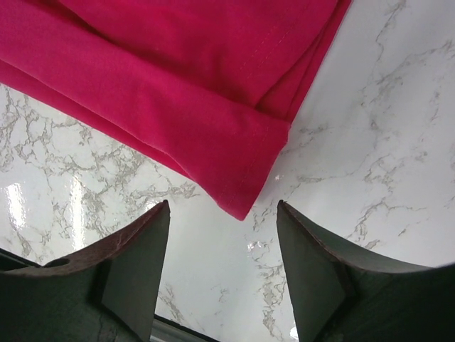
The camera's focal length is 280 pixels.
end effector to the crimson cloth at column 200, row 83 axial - 65mm.
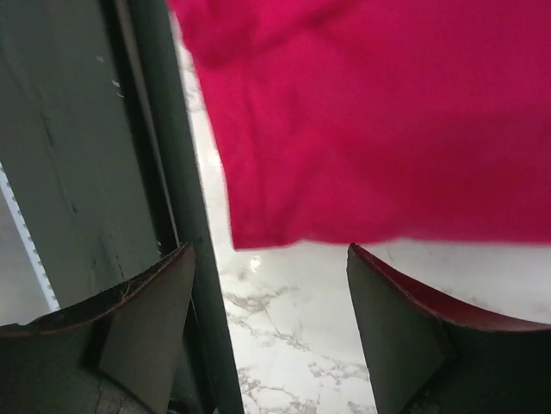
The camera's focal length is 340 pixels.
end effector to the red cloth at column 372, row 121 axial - 42mm.
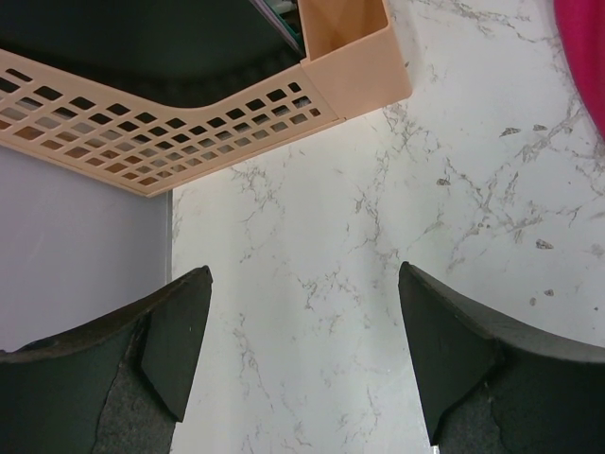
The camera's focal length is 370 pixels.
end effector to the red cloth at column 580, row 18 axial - 214mm.
